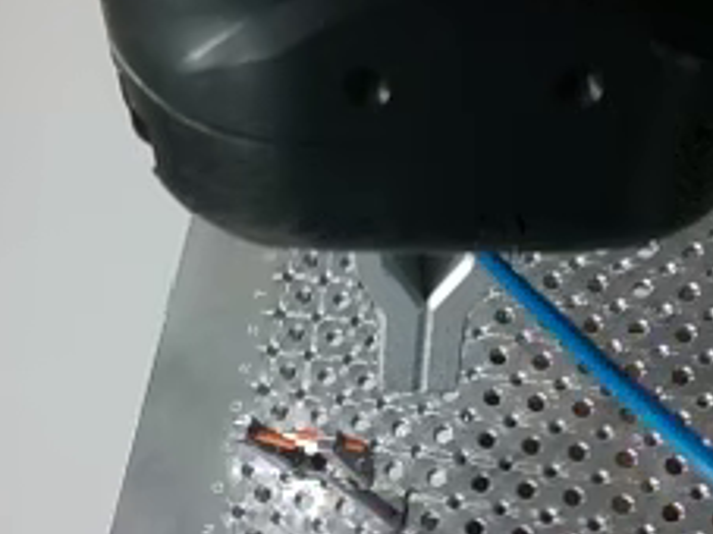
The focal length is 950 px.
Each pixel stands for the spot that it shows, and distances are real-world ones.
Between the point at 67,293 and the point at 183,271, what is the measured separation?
2.943 feet

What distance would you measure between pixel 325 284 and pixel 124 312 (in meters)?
0.89

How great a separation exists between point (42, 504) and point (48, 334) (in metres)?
0.23

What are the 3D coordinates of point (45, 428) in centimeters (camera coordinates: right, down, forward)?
(-41.6, 21.7, 126.7)

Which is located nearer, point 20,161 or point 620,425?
point 620,425

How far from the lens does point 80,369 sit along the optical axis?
1.29 m

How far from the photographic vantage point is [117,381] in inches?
50.15

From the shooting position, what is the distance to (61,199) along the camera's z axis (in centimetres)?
139.8

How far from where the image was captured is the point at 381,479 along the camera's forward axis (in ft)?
1.42

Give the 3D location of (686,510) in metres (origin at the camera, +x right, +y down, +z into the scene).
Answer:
(0.138, 0.102, 0.400)

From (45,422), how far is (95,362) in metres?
0.10

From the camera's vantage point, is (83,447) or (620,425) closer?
(620,425)

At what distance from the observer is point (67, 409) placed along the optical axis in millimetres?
1272

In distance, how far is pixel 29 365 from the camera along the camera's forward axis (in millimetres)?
1306

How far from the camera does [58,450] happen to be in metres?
1.25

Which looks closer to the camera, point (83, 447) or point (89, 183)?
point (83, 447)

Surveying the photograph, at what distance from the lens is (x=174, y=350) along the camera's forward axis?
482 millimetres

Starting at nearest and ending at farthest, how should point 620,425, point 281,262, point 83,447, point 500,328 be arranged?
point 620,425 → point 500,328 → point 281,262 → point 83,447

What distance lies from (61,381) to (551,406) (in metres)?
0.99

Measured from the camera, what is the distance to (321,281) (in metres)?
0.48

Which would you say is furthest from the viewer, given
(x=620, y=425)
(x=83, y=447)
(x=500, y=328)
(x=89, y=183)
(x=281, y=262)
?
(x=89, y=183)

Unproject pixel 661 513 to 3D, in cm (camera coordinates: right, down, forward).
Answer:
(12.9, 10.4, 40.2)

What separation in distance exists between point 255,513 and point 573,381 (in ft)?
0.52
